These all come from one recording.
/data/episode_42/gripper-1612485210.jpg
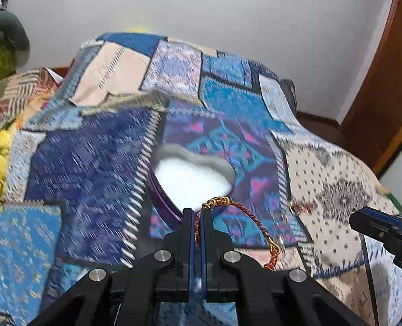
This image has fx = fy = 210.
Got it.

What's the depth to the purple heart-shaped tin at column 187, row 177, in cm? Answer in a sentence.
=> It's roughly 23.5 cm from the lens.
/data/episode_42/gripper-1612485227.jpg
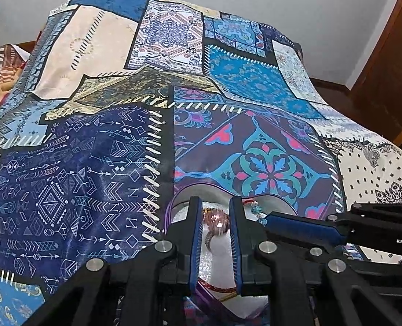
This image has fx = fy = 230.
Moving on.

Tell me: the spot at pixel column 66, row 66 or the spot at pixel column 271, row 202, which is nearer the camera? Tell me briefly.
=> The spot at pixel column 271, row 202.
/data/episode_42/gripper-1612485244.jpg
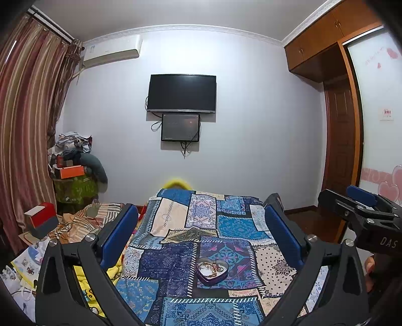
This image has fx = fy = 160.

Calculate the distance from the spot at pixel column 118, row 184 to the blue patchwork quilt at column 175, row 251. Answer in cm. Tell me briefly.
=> Somewhere around 150.0 cm.
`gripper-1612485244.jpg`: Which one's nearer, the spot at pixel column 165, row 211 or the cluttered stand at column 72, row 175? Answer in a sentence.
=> It's the spot at pixel column 165, row 211.
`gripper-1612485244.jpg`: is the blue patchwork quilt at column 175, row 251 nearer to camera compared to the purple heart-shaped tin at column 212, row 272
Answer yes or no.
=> no
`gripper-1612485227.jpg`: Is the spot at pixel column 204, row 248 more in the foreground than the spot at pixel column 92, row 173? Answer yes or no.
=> yes
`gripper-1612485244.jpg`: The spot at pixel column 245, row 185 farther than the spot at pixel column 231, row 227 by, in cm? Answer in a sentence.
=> The spot at pixel column 245, row 185 sits 99.8 cm further back.
